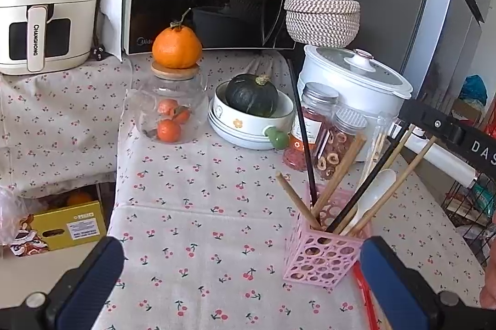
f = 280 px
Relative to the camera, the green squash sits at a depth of 48.2cm.
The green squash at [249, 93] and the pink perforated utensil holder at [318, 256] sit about 30.4cm from each other.
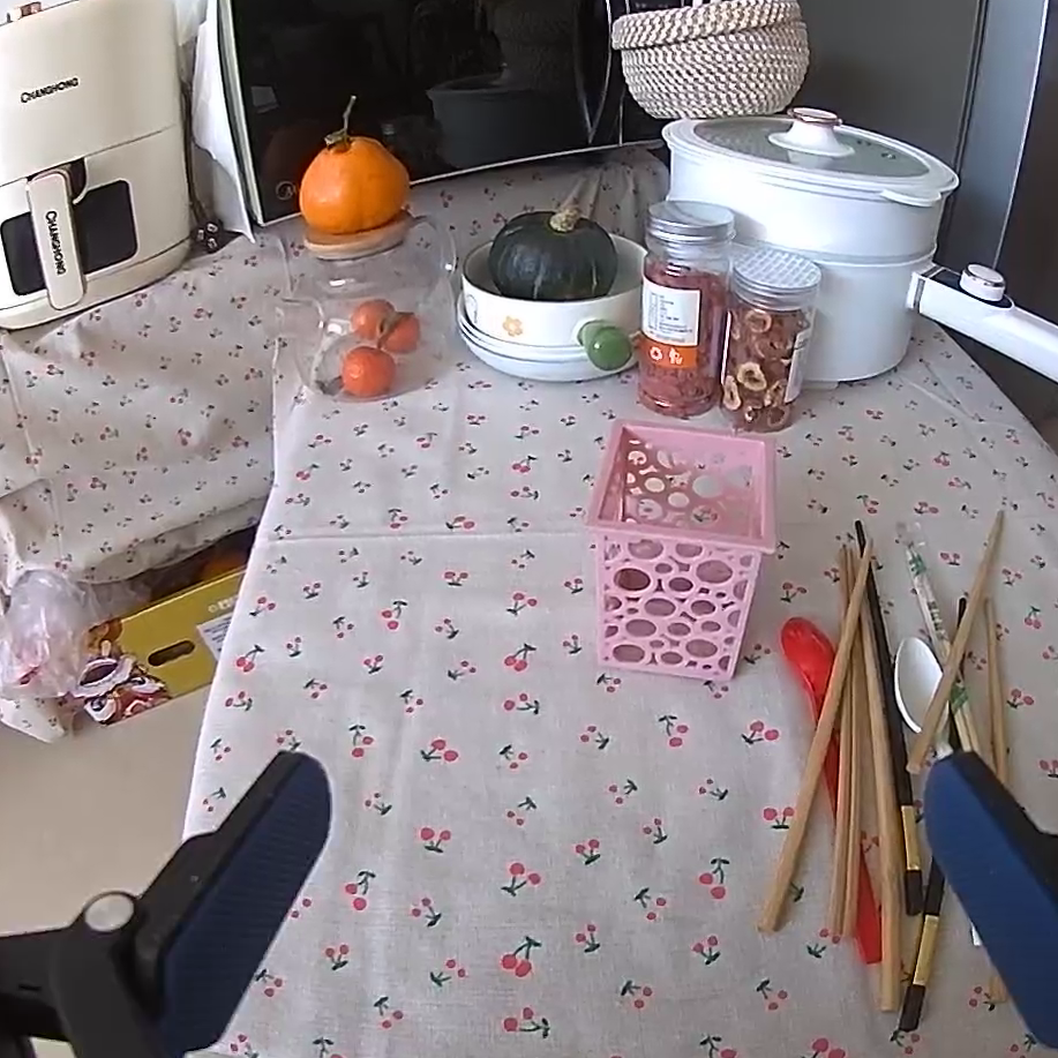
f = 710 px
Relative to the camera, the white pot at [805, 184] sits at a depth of 40.8cm.
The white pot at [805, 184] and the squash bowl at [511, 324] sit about 22.7cm from each other.
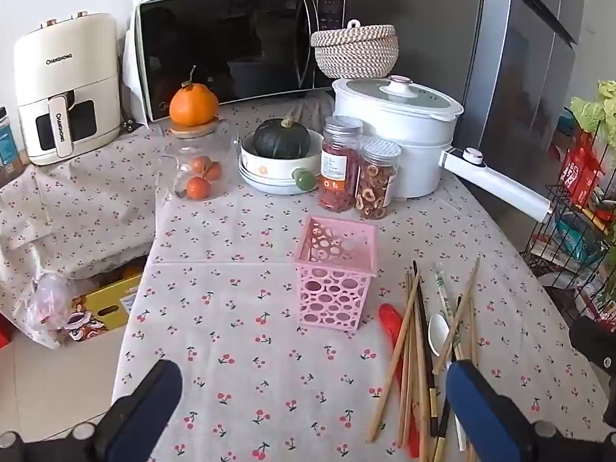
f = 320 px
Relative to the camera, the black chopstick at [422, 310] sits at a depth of 37.0cm.
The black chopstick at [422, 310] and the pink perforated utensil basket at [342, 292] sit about 12.7cm from each other.
